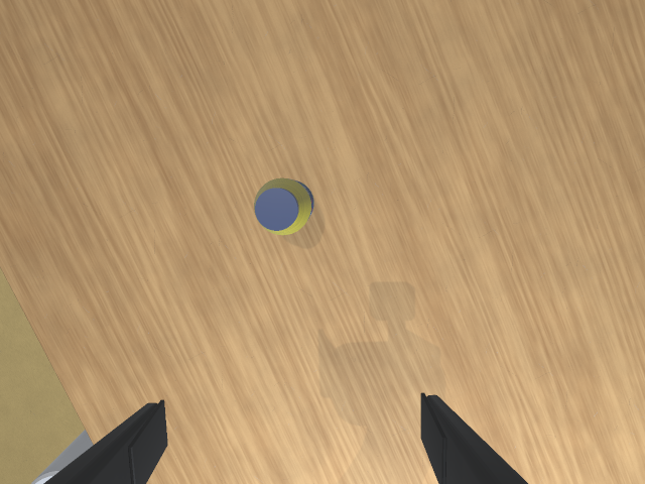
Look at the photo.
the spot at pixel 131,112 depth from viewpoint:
440 mm
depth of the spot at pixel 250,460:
484 mm
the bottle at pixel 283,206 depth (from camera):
309 mm
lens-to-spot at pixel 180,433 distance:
481 mm
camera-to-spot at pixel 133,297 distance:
463 mm
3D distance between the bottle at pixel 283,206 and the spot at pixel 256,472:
332 mm
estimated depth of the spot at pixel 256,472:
486 mm
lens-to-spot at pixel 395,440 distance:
480 mm
